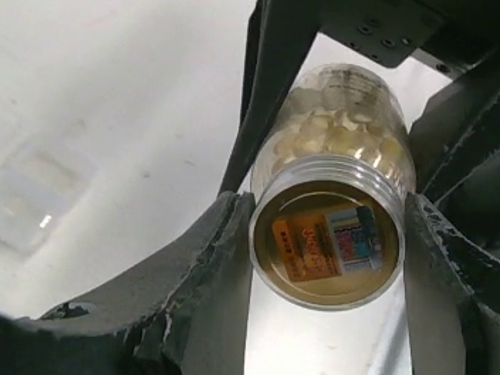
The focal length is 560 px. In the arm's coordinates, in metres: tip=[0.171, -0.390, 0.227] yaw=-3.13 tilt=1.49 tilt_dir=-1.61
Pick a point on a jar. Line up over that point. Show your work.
Jar: at (334, 168)
Where the gripper would land: (330, 205)
Gap right in the image ≈ -0.007 m
Gap up in the image ≈ 0.001 m
Image right, in the arm's axes = (cos(yaw), sin(yaw)) = (cos(-3.13), sin(-3.13)) = (-1.000, -0.012)
Image up, in the arm's axes = (-sin(yaw), cos(yaw)) = (0.012, -1.000)
Move = gap right × image right + gap up × image up = -0.007 × (-1.000, -0.012) + 0.001 × (0.012, -1.000) = (0.007, -0.001) m
Target = tip + move = (0.171, -0.390) + (0.007, -0.001) = (0.178, -0.391) m
Length of the move = √(0.007² + (-0.001)²) = 0.007 m
Lined up before moving (within 0.02 m)? 0.007 < 0.02, so yes
